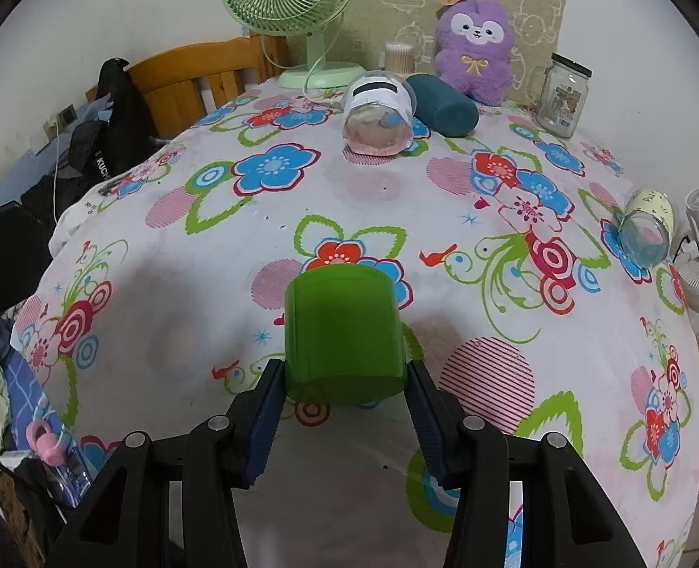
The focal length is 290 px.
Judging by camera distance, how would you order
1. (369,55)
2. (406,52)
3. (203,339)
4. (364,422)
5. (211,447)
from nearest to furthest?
(211,447) < (364,422) < (203,339) < (406,52) < (369,55)

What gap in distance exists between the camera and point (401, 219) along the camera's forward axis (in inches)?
8.18

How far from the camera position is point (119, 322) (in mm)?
160

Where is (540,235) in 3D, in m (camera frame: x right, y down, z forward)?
(0.157, -0.041, 0.200)

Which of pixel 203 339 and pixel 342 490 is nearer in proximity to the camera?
pixel 342 490

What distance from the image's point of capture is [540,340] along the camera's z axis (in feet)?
0.483

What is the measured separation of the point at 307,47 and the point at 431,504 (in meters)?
0.632

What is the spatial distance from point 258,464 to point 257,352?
0.283ft

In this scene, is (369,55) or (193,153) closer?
(193,153)

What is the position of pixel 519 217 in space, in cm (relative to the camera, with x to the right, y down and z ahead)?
(14.5, -5.8, 21.3)

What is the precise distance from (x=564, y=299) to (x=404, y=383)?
0.480 ft

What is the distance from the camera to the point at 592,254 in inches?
7.42

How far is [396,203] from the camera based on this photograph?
21.9 centimetres

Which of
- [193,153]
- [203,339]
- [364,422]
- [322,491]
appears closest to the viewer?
[322,491]

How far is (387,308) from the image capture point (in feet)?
0.369

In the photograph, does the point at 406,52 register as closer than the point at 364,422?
No

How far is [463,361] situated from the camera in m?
0.144

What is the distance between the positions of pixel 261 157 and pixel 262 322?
19.4cm

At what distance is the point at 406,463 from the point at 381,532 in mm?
36

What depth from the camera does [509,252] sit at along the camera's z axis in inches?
7.44

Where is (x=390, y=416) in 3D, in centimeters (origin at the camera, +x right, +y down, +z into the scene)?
(2.0, 6.3, 12.8)

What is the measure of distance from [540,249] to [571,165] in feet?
0.732

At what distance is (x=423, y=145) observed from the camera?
0.911ft
